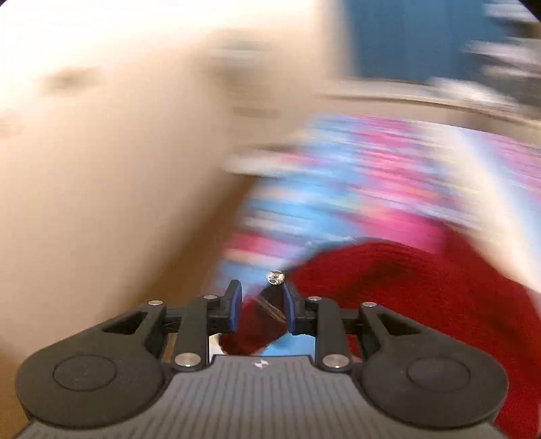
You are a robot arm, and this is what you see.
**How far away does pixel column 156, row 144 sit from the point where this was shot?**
The camera is 111 cm from pixel column 156, row 144.

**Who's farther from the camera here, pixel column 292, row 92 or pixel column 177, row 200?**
Pixel column 292, row 92 is more distant.

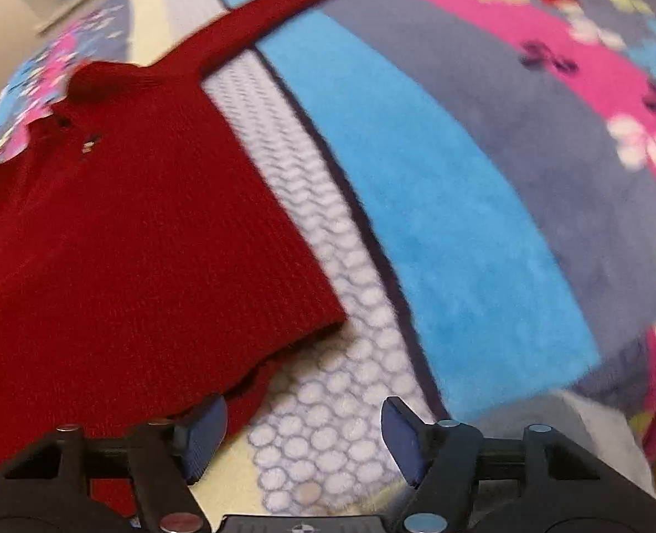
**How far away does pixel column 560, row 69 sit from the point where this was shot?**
The camera is 32 cm from pixel column 560, row 69.

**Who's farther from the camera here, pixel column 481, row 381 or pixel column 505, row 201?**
Pixel column 505, row 201 is more distant.

